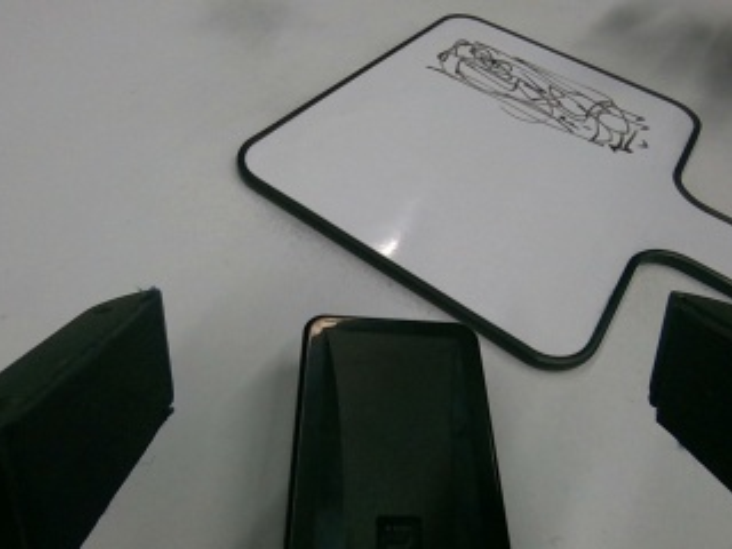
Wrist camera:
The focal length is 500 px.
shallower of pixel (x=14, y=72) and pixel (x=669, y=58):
pixel (x=14, y=72)
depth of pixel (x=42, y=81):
23.8 cm
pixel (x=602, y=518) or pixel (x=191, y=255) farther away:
pixel (x=191, y=255)
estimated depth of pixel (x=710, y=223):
21.9 cm
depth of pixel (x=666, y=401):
8.4 cm
